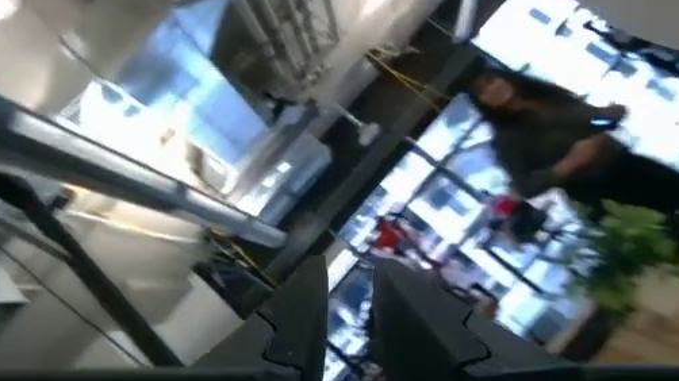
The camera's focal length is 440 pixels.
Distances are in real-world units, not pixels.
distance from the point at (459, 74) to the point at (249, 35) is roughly 10.2 ft
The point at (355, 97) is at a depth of 17.9 ft.
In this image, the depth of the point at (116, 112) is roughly 8.0 ft.
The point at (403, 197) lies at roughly 17.3 ft from the camera.
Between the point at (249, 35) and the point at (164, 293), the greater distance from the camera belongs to the point at (164, 293).
